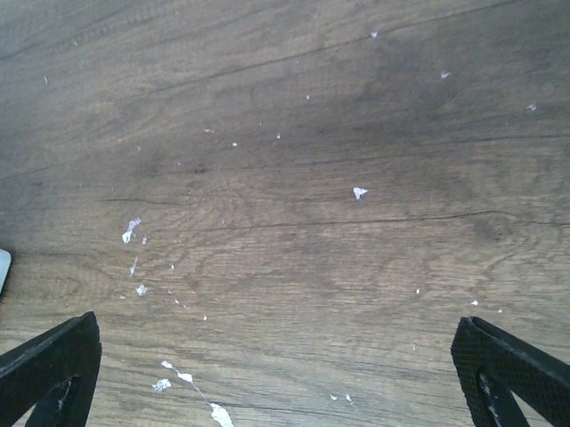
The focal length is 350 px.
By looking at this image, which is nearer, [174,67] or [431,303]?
[431,303]

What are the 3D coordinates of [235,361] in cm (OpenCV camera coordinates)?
(-3.0, 9.4, 22.0)

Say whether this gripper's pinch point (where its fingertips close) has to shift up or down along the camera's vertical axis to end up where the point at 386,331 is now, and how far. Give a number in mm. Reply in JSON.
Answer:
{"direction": "down", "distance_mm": 32}

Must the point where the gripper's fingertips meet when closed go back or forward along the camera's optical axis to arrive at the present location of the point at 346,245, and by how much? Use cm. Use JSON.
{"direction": "forward", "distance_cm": 11.4}

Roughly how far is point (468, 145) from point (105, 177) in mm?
267

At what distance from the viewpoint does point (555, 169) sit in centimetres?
17.9

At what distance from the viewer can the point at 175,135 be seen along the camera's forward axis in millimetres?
267

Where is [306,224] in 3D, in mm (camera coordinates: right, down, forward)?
(15, 7, 220)

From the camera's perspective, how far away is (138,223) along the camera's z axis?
265mm

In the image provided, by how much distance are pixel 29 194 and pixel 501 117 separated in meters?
0.374

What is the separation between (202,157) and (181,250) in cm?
7.0

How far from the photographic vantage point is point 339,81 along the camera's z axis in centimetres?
22.9

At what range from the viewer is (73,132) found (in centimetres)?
30.7

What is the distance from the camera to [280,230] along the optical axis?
22.5 centimetres

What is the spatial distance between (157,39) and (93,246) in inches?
7.13

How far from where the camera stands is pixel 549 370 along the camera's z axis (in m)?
0.063

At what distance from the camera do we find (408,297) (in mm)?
193

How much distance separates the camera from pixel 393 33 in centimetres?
22.2

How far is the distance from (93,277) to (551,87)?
329 mm

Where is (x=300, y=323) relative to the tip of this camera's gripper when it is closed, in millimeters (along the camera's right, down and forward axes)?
(9, 32, 116)

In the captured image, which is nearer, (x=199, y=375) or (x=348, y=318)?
(x=348, y=318)

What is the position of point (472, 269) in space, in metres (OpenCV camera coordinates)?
(0.101, 0.030, 0.185)

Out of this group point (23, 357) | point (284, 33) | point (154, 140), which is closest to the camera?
point (23, 357)

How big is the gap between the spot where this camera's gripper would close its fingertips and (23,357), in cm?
6.0

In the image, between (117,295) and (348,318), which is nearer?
(348,318)

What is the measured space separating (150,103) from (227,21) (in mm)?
90

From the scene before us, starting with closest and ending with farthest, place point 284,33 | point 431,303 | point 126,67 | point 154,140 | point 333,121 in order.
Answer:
point 431,303
point 333,121
point 284,33
point 154,140
point 126,67
